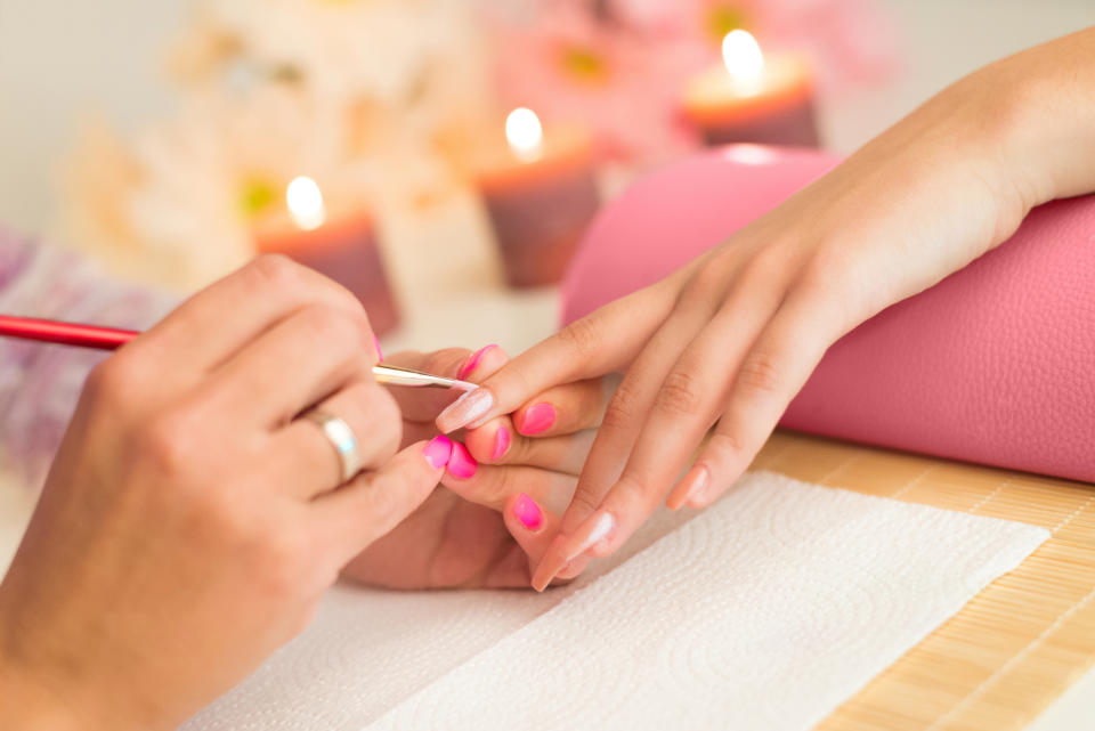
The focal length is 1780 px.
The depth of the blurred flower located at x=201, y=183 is 82cm.
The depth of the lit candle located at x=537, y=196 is 80cm.
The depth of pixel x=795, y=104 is 82cm.
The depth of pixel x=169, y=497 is 41cm.
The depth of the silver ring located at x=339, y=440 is 42cm.
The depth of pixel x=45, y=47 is 81cm.
